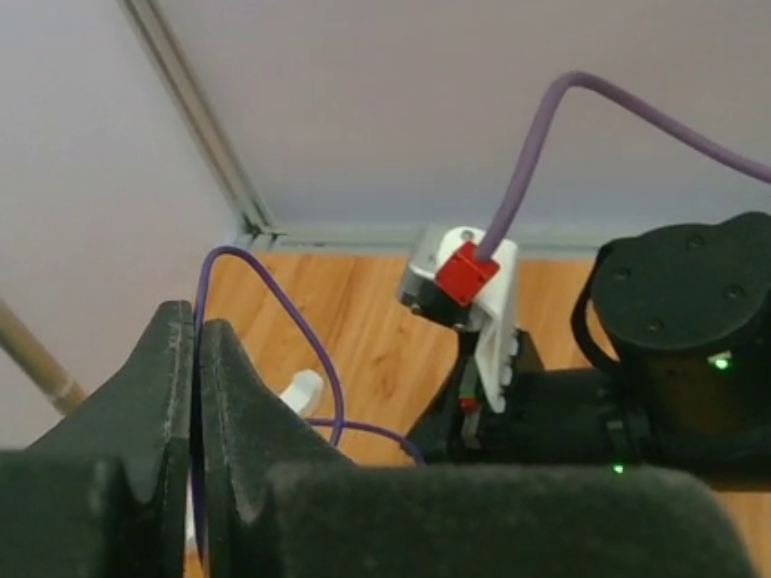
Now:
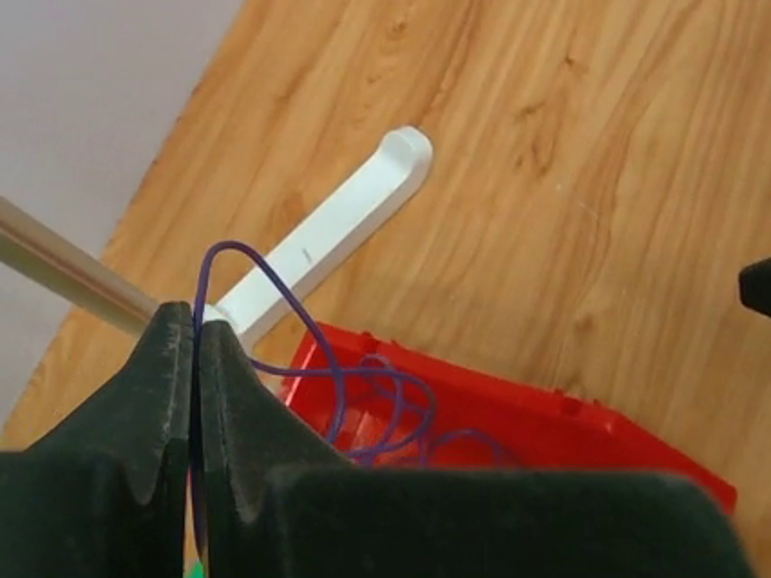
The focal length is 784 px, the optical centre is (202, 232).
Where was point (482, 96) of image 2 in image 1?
[352, 351]
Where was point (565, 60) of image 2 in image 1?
[399, 329]
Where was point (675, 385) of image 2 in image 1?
hidden
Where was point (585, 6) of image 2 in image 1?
hidden
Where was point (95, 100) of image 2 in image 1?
[103, 352]
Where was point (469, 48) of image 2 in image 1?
[344, 321]
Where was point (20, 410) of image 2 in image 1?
hidden
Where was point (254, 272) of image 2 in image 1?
hidden
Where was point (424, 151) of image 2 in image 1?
[318, 383]
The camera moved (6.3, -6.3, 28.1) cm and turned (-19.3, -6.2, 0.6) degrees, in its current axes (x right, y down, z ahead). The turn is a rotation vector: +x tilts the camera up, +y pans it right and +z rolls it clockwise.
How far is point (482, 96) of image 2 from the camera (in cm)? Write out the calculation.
Match in image 1: (352, 351)
Lens distortion: small
With the camera's turn undone = (352, 351) rotated by (19.3, 6.2, -0.6) degrees = (444, 82)
Disparity in x = 444 − 482 = -38 px
Pixels from centre = 444 − 202 = 242 px
Depth = (focal length × move right − pixels from centre × move ahead) / disparity = (784 × 6.3 − 242 × 28.1) / (-38) = (4939.2 − 6800.2) / (-38) = -1861 / (-38) = 49.0 cm
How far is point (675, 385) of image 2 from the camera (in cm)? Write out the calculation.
Match in image 1: hidden, so can't triangulate
Depth by eye ≈ 35.8 cm
